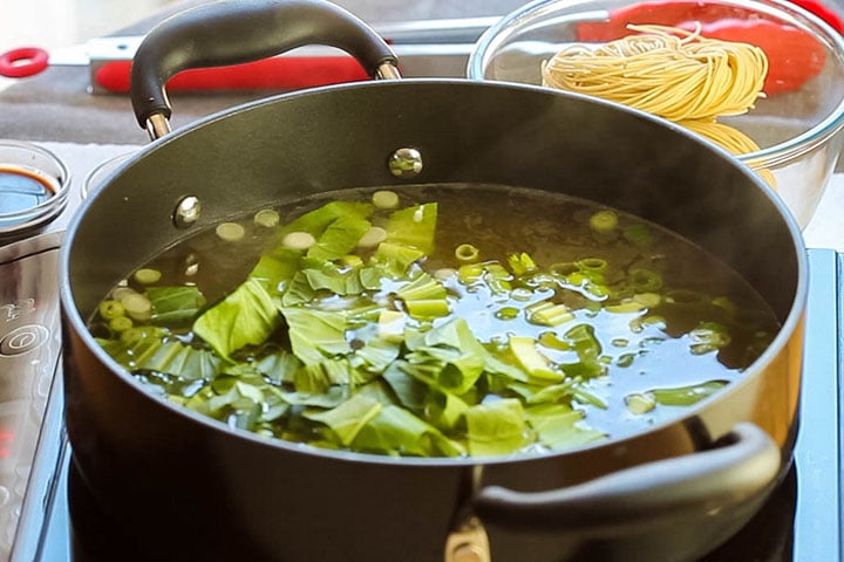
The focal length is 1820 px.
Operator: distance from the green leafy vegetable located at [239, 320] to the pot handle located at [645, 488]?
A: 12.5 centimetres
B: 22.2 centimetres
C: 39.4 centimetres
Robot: B
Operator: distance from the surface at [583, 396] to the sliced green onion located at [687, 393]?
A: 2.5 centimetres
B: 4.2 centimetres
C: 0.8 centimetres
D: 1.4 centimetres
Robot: B
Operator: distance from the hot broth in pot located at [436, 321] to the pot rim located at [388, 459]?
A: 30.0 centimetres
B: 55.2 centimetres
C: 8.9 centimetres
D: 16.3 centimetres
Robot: D
